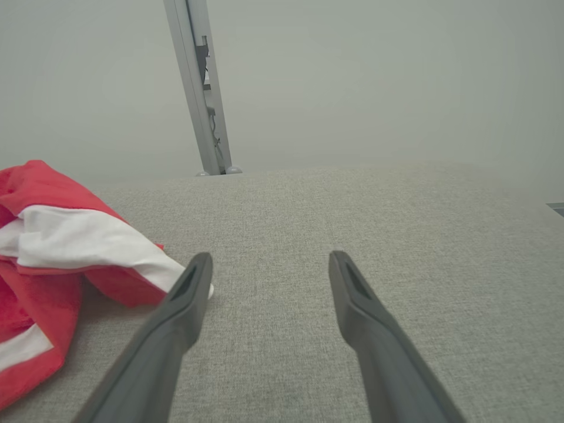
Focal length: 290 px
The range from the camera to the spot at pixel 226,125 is 64.5 cm.
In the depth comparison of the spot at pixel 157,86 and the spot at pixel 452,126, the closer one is the spot at pixel 157,86.
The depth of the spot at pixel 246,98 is 61.6 cm.
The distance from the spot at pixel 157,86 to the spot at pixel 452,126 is 63.3 cm.
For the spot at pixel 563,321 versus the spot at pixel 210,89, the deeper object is the spot at pixel 210,89.
